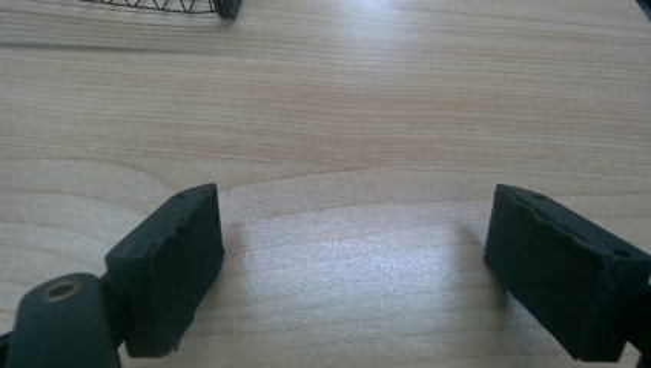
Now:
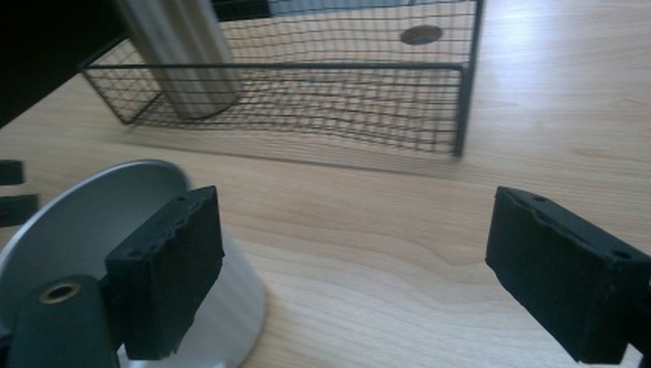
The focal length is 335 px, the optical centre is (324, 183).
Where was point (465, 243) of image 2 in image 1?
[218, 155]
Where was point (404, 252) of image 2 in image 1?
[108, 186]
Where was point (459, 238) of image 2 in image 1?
[209, 149]
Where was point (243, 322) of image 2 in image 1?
out of view
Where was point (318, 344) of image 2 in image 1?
out of view
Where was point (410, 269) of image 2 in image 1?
[112, 215]
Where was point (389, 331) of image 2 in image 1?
hidden
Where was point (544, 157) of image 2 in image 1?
[353, 14]
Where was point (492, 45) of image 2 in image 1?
out of view
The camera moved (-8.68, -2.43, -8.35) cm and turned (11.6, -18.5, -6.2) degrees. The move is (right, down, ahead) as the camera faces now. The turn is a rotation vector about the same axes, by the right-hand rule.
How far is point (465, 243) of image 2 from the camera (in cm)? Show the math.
Same point in image 1: (218, 155)
Lens distortion: small
Corrected for the turn = (218, 155) rotated by (-11.6, 18.5, 6.2) degrees = (329, 218)
Parallax in x = 329 - 465 = -136 px
Pixels from centre = 329 - 324 = 5 px
Depth = (focal length * move right - pixels from centre * move ahead) / parallax = (335 * (-8.68) - 5 * (-8.35)) / (-136) = (-2907.8 - (-41.75)) / (-136) = -2866.05 / (-136) = 21.1 cm
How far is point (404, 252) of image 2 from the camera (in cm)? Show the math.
Same point in image 1: (108, 186)
Lens distortion: small
Corrected for the turn = (108, 186) rotated by (-11.6, 18.5, 6.2) degrees = (234, 235)
Parallax in x = 234 - 404 = -170 px
Pixels from centre = 234 - 324 = -90 px
Depth = (focal length * move right - pixels from centre * move ahead) / parallax = (335 * (-8.68) - (-90) * (-8.35)) / (-170) = (-2907.8 - 751.5) / (-170) = -3659.3 / (-170) = 21.5 cm
